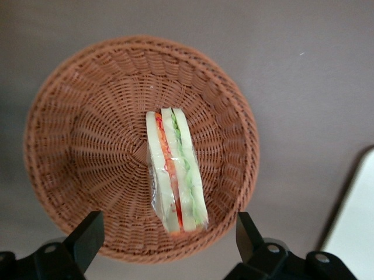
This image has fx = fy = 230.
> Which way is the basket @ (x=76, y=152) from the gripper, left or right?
Left.
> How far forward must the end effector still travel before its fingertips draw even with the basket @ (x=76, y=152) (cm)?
Approximately 16.4 cm.
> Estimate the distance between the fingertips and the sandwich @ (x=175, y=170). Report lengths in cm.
Approximately 8.1 cm.
